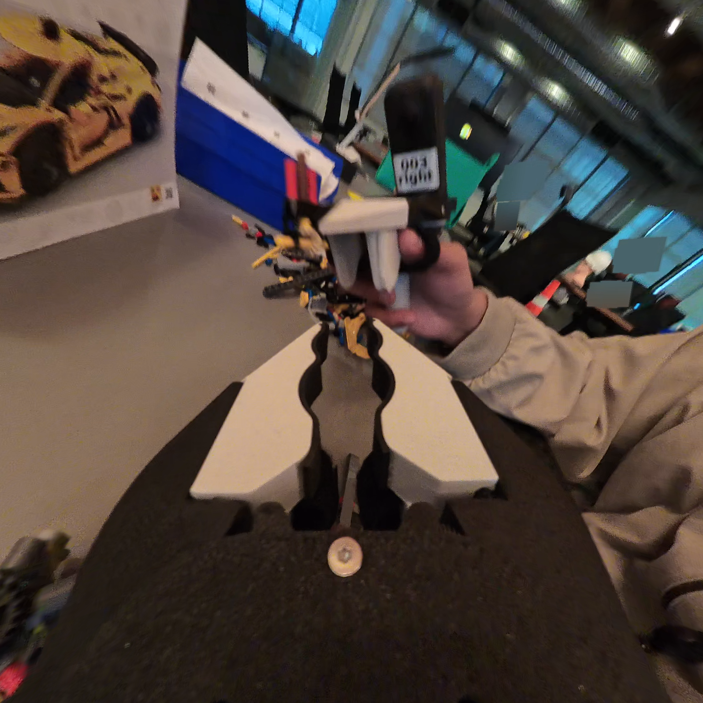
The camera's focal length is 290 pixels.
**Question:** What depth would a depth sensor at the camera report for the blue box at (228, 152) in centimetres? Digits only.
**Answer:** 38.9

**Question:** How far does pixel (673, 201) lie from the point of view of this shot in centimetres? Digits only.
**Answer:** 464.0

**Question:** What's the straight distance from the grey bench at (114, 342) over to the beige sleeve at (570, 399) in centimetres? Digits only.
**Answer:** 45.1

**Question:** the beige sleeve at (570, 399) vs the grey bench at (114, 342), which is further away
**Answer:** beige sleeve

